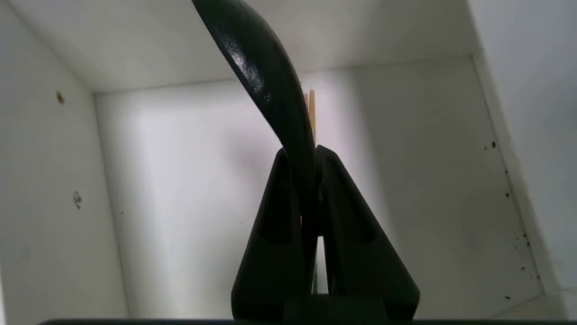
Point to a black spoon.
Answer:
[261, 81]

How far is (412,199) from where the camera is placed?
29.1 cm

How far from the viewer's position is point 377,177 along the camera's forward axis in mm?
286

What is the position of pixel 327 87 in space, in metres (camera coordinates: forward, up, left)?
(0.288, 0.076, -0.042)

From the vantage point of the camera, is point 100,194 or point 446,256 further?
point 446,256

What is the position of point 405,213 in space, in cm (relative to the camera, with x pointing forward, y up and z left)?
(28.8, -4.8, -11.9)

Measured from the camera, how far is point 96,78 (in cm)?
21.2

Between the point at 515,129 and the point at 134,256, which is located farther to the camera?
the point at 515,129

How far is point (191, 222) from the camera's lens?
243 mm

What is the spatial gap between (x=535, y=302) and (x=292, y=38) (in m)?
0.358

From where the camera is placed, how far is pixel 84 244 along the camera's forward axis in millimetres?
175

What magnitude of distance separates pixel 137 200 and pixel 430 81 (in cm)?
31.1

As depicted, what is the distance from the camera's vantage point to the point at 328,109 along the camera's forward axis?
28.5 cm

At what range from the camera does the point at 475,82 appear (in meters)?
0.327

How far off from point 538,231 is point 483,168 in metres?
0.083

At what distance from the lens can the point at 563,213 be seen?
273 millimetres

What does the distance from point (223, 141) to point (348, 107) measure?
0.127 metres
